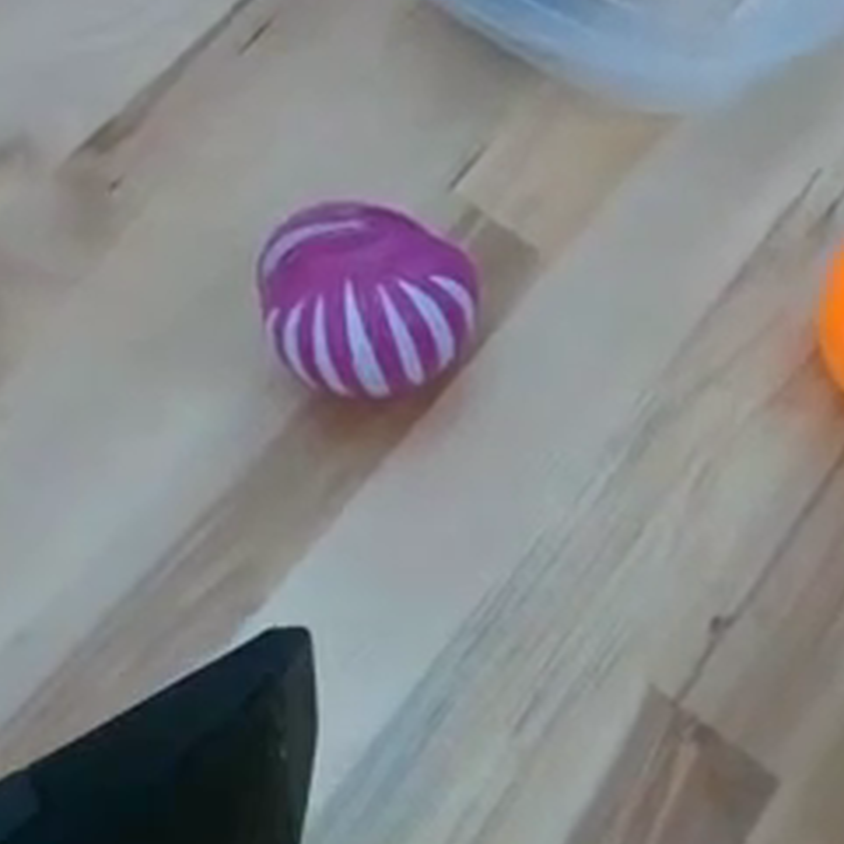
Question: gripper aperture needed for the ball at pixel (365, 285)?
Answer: The breadth of the ball at pixel (365, 285) is about 5.3 cm.

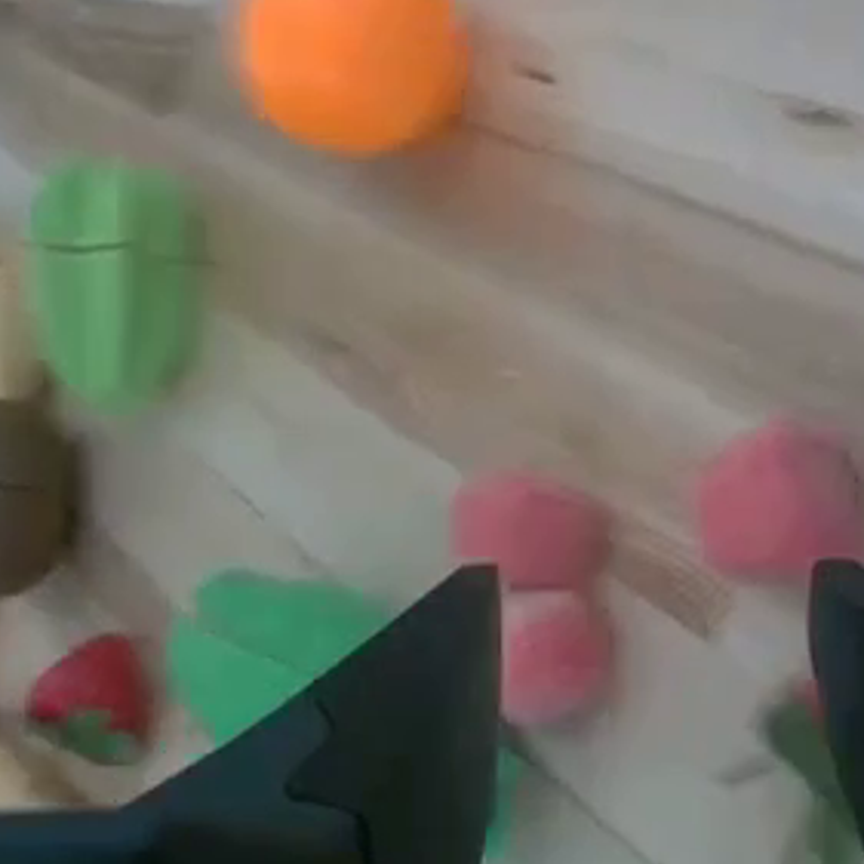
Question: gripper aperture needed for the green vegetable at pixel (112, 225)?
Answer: The breadth of the green vegetable at pixel (112, 225) is about 4.9 cm.

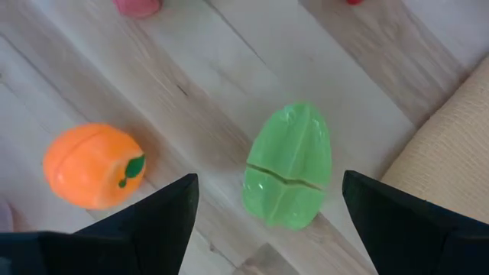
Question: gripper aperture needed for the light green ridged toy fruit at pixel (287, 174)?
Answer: The breadth of the light green ridged toy fruit at pixel (287, 174) is about 4.9 cm.

